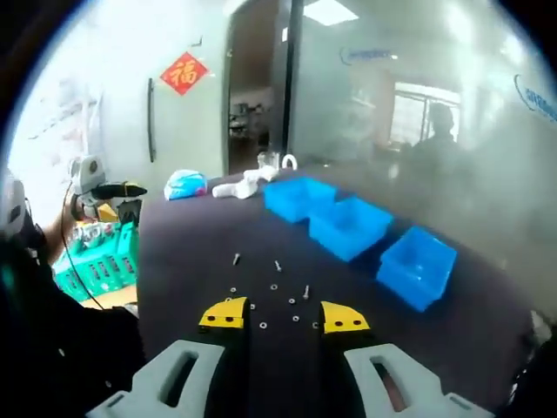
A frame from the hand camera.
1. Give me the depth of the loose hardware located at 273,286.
26.1 cm
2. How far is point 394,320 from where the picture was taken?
20.2 cm
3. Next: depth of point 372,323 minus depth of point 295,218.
-21.2 cm
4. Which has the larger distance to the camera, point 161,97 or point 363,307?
point 161,97
